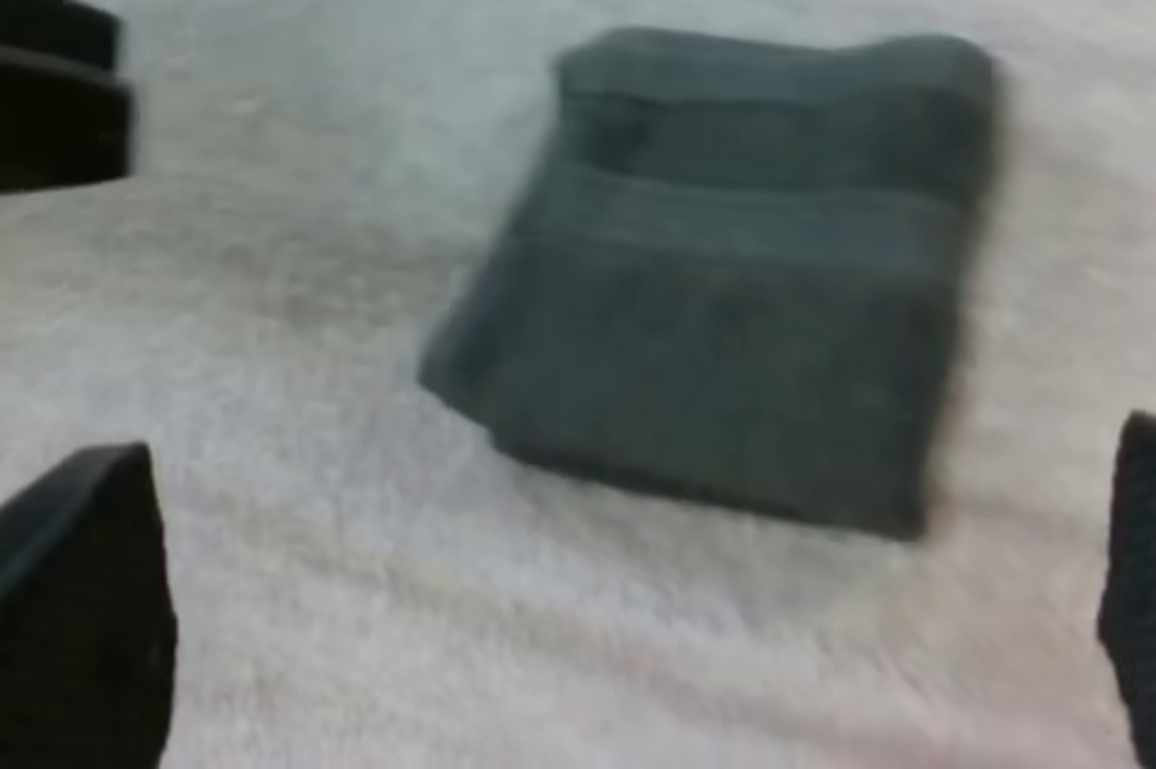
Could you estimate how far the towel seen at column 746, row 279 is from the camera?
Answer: 446 millimetres, roughly.
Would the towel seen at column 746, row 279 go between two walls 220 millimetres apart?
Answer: Yes
